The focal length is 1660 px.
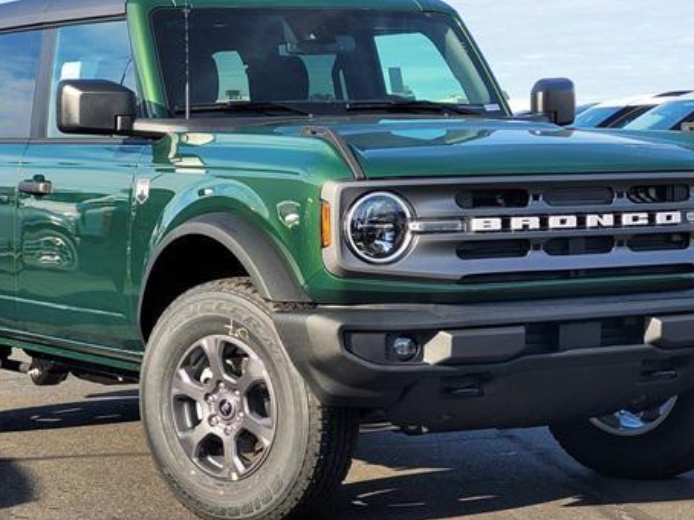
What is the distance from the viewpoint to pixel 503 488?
665cm

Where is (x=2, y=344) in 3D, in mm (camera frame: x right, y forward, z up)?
(-1613, 7736, -397)

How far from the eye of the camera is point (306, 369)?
5411 mm

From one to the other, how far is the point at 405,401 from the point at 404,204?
0.65 meters

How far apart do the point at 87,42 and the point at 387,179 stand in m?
2.27

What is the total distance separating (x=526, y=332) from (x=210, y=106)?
1.86m

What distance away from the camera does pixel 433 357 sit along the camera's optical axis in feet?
17.5

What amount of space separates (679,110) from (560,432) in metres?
8.85

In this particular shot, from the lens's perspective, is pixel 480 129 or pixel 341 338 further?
pixel 480 129

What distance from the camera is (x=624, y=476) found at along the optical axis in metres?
6.88

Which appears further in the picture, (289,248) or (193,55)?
(193,55)

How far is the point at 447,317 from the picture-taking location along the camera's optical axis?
17.6 ft

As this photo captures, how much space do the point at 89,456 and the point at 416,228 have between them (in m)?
2.58

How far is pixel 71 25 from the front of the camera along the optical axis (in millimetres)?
7299

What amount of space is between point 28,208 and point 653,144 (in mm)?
2673

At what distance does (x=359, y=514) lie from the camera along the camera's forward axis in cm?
616

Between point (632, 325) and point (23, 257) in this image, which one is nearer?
point (632, 325)

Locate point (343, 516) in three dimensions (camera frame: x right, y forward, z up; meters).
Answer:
(-0.01, 6.13, -0.95)

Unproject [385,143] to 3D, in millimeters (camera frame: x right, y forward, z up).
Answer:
(134, 5695, 402)

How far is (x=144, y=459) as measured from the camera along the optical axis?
728cm

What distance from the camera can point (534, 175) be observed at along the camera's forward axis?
5.63 meters
